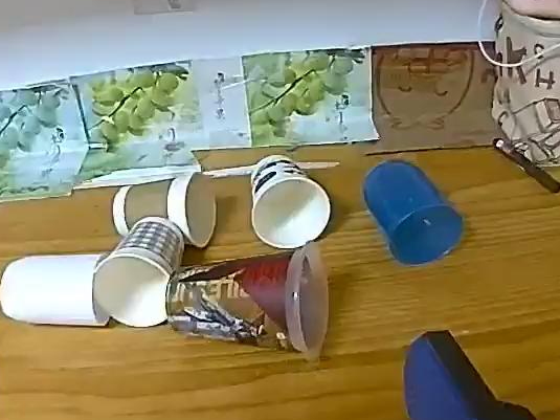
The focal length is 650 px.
<question>If the wrist camera rolled 180 degrees about its lens axis, on which side of the white printed cup seen at x=288, y=202 would the blue cup seen at x=422, y=225 appear, left or right?</question>
<answer>left</answer>
<question>In which direction, leftward or rightward from the camera, would a sideways sweep of the white printed cup seen at x=288, y=202 bring it into contact with the blue cup seen at x=422, y=225?</question>
<answer>rightward</answer>
